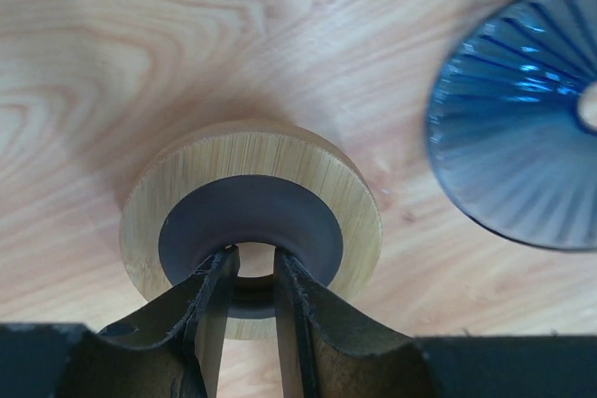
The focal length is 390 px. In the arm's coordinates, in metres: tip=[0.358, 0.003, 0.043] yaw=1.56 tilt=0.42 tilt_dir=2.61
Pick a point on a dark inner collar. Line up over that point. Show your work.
Dark inner collar: pixel (252, 208)
Where the gripper would land: (248, 252)
Offset right in the picture: about 0.000 m
Offset up in the picture: about 0.023 m
Picture right, in the arm's axes = (cos(yaw), sin(yaw)) = (cos(1.56), sin(1.56)) = (0.011, 1.000)
Picture up, in the arm's axes = (-sin(yaw), cos(yaw)) = (-1.000, 0.011)
Move = offset right * picture right + offset up * picture up = 0.000 * (0.011, 1.000) + 0.023 * (-1.000, 0.011) = (-0.023, 0.000) m
Target = tip + move = (0.358, 0.003) + (-0.023, 0.000) = (0.335, 0.003) m
Distance to move = sqrt((-0.023)^2 + 0.000^2) = 0.023 m
Lined up before the move (within 0.02 m)? 0.023 >= 0.02, so no
